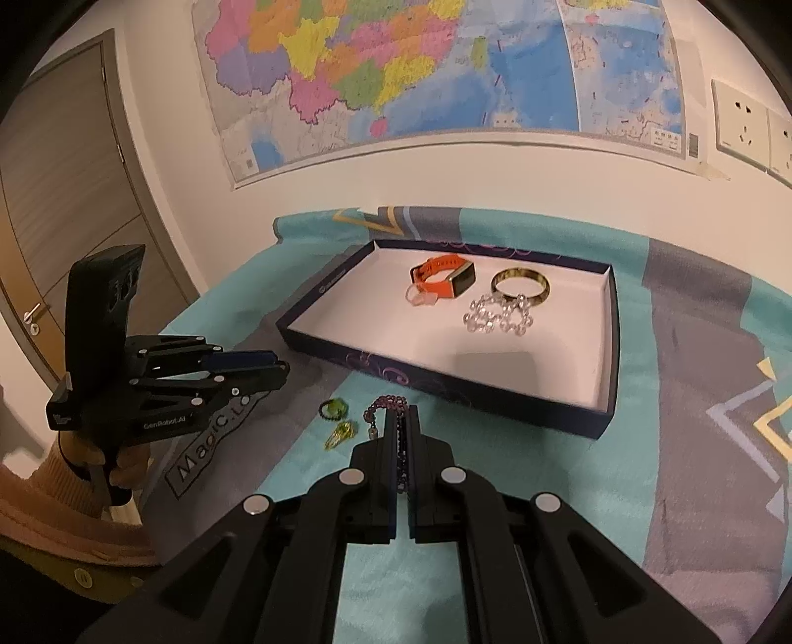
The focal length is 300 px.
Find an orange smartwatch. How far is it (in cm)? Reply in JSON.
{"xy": [460, 280], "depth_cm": 29.7}
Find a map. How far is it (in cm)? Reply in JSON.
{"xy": [364, 83], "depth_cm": 31.9}
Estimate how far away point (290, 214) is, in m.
0.599
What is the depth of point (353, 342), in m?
0.287
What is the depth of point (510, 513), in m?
0.067
